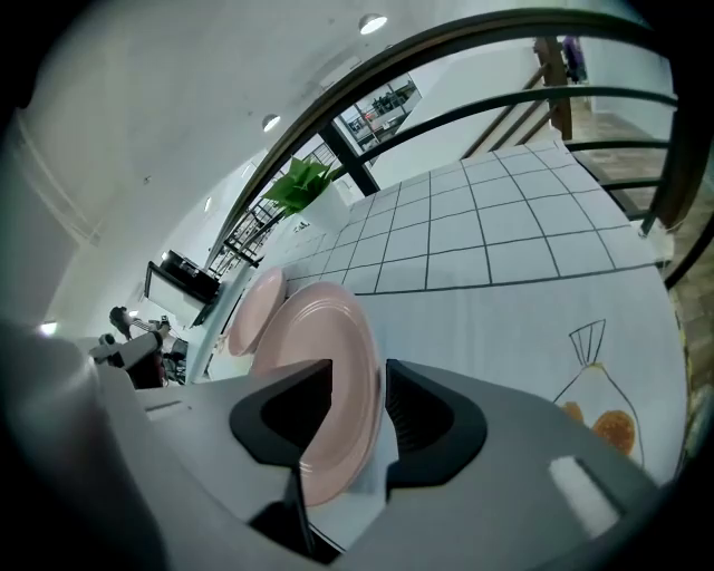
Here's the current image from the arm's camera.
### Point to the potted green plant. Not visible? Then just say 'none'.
300,185

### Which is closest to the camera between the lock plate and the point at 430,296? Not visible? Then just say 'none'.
none

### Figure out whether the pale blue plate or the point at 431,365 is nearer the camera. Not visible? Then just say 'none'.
none

